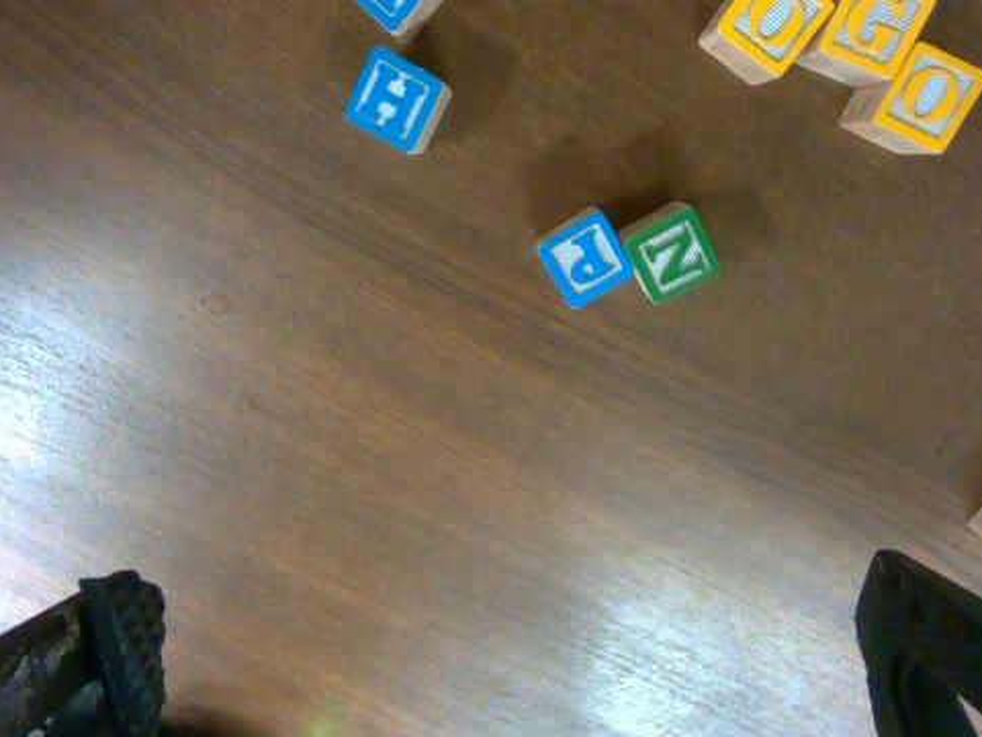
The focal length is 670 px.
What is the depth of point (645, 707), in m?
0.37
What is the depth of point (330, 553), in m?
0.36
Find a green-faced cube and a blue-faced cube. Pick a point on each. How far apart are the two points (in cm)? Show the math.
Green-faced cube: pixel (667, 246), depth ~ 26.4 cm
Blue-faced cube: pixel (399, 95), depth ~ 25.4 cm
Gap in the image plane ~ 11.9 cm
Depth gap = 26.4 - 25.4 = 1.0 cm
Total distance = sqrt(gap in the image plane**2 + depth gap**2) = sqrt(11.9**2 + 1.0**2) = 11.9 cm
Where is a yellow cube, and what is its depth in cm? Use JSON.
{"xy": [905, 113], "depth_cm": 24.3}
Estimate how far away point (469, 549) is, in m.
0.35
